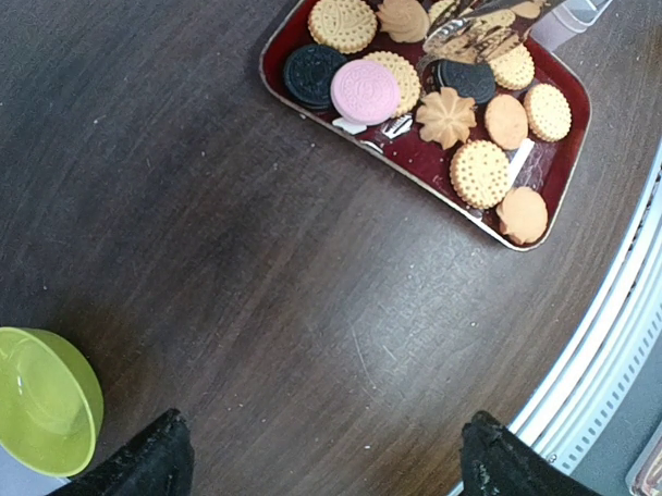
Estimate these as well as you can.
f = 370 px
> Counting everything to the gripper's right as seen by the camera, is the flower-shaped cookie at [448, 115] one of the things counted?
Yes.
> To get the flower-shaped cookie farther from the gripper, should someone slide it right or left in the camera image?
Right.
